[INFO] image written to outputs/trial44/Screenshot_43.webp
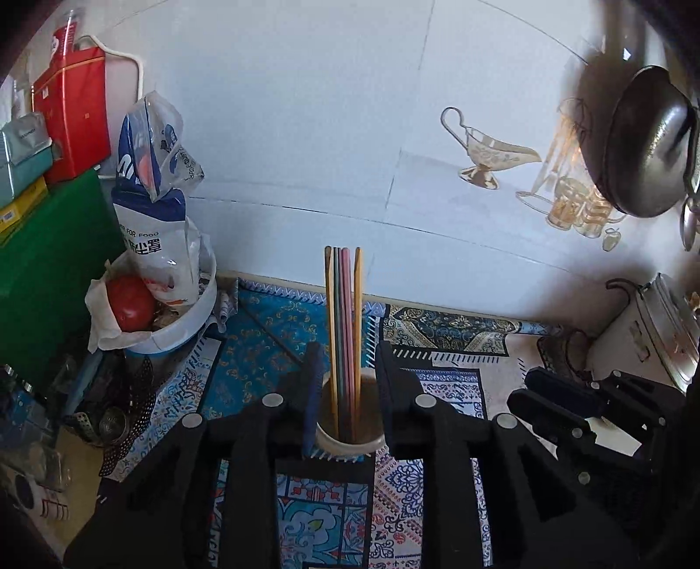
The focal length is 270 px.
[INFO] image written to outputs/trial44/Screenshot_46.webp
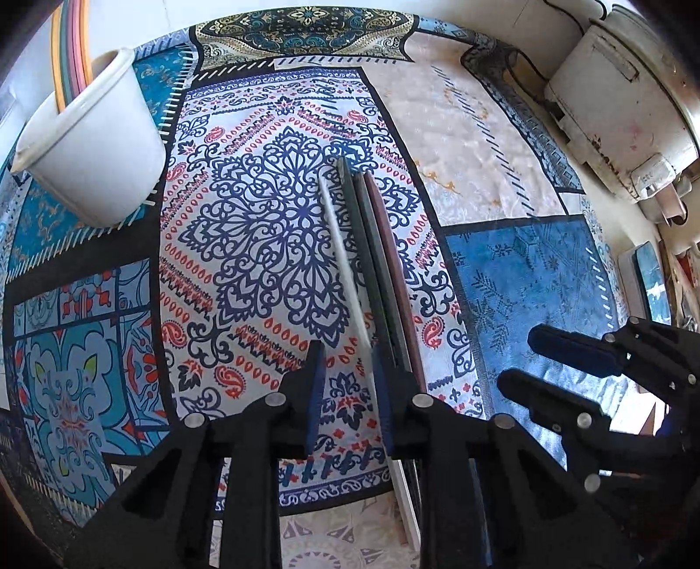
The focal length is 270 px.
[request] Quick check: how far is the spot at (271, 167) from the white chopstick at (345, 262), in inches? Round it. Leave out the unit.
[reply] 3
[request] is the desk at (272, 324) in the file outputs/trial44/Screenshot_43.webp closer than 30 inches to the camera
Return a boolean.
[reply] True
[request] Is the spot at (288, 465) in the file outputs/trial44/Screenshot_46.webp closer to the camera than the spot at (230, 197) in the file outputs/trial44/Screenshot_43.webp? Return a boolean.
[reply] True
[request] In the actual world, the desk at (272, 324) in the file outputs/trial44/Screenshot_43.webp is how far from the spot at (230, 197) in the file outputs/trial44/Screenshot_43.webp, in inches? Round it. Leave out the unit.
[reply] 8
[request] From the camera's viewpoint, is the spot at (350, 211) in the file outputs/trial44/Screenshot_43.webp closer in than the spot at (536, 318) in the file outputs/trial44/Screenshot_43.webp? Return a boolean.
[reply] True
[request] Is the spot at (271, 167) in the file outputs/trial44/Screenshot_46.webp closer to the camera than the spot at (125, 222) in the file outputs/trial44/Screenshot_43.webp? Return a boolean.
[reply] True
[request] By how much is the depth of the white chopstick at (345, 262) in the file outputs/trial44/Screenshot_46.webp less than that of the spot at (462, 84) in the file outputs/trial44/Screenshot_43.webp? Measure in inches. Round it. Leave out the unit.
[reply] 2
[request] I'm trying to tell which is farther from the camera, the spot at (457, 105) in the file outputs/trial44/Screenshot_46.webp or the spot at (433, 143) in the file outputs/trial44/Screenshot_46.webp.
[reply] spot at (457, 105) in the file outputs/trial44/Screenshot_46.webp
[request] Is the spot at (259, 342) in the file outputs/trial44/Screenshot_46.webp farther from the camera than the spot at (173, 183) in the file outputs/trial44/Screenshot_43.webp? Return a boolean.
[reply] False
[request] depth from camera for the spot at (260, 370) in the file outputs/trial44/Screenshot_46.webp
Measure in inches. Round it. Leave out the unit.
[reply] 5
